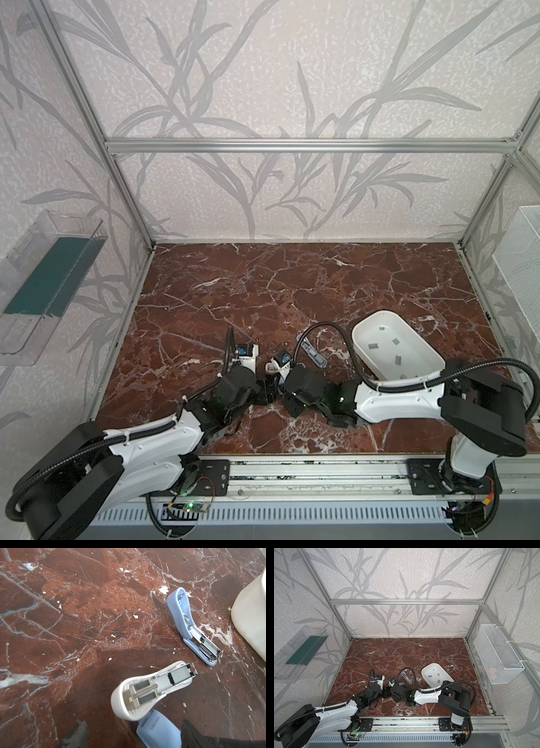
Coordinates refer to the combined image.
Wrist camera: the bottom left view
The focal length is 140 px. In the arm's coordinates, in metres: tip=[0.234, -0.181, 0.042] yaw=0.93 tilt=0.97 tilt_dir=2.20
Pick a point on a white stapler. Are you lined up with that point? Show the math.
White stapler: at (150, 690)
Where the gripper would land if lowered vertically: (116, 727)
Error right in the picture ~ 0.025 m
Error up in the picture ~ 0.027 m
Picture right, in the arm's axes = (cos(yaw), sin(yaw)) = (cos(0.93), sin(0.93)) = (0.598, 0.802)
Picture up, in the arm's axes = (-sin(yaw), cos(yaw)) = (-0.802, 0.598)
Move = error right * picture right + error up * picture up = 0.025 * (0.598, 0.802) + 0.027 * (-0.802, 0.598) = (-0.007, 0.036) m
New position = tip + move = (0.234, -0.181) + (-0.007, 0.036) = (0.227, -0.145) m
Distance to move = sqrt((-0.007)**2 + 0.036**2) = 0.037 m
Lined up (within 0.02 m)? 0.037 >= 0.02, so no
